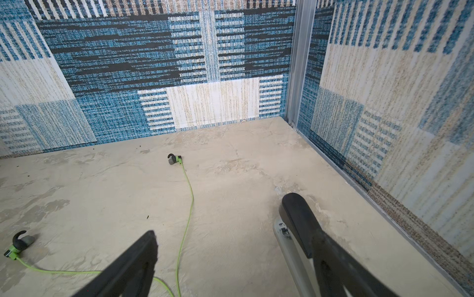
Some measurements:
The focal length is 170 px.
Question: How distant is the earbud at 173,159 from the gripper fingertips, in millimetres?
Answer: 287 mm.

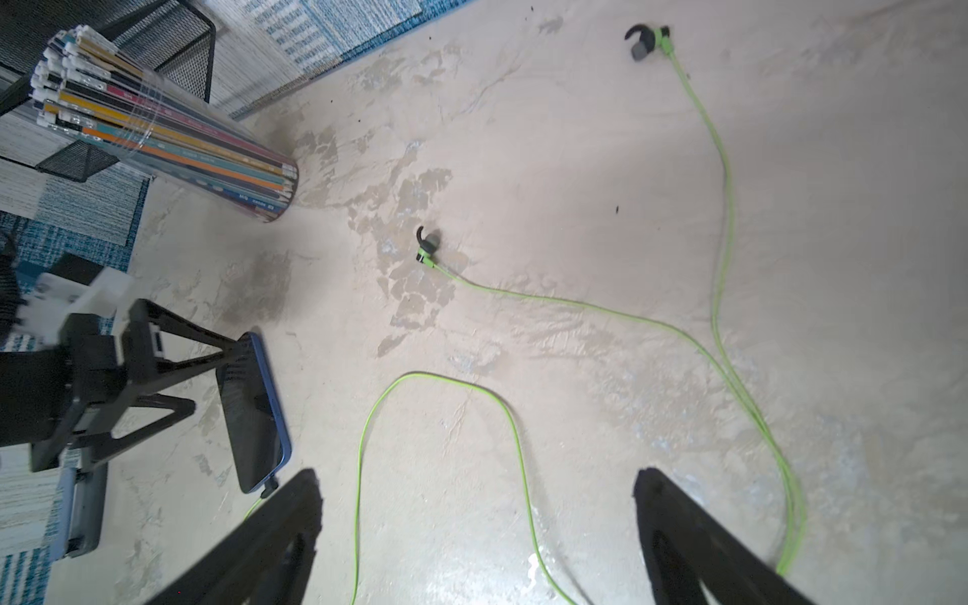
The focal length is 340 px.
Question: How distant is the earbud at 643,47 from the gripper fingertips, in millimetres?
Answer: 308 mm.

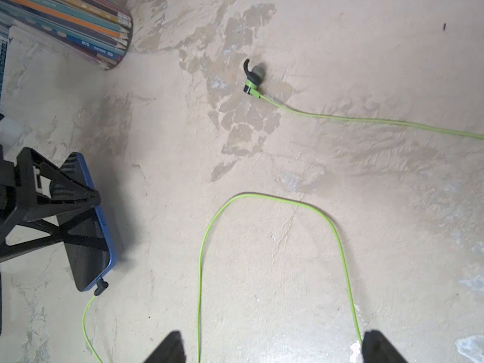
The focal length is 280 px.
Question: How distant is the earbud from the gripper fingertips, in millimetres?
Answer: 230 mm.

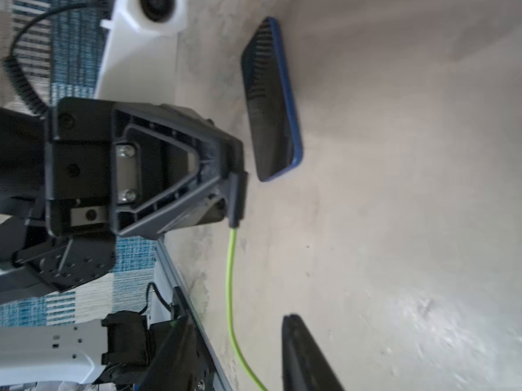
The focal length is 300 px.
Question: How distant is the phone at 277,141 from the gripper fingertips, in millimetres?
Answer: 216 mm.

